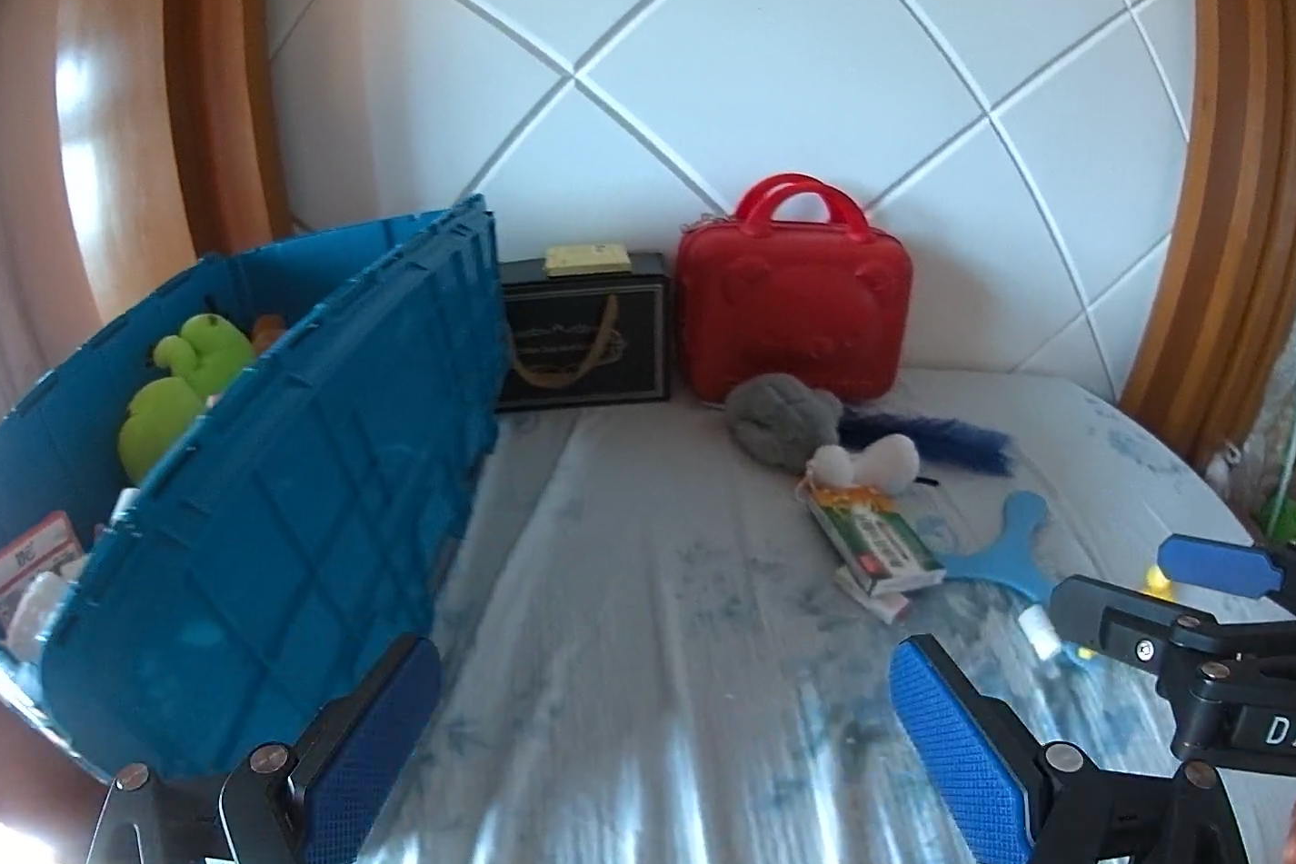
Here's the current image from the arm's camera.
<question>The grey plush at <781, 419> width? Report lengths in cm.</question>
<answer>13.8</answer>
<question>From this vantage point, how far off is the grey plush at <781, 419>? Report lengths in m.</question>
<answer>0.614</answer>
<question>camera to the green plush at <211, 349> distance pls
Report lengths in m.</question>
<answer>0.416</answer>
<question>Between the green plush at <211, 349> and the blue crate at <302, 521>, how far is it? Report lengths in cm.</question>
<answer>37.1</answer>
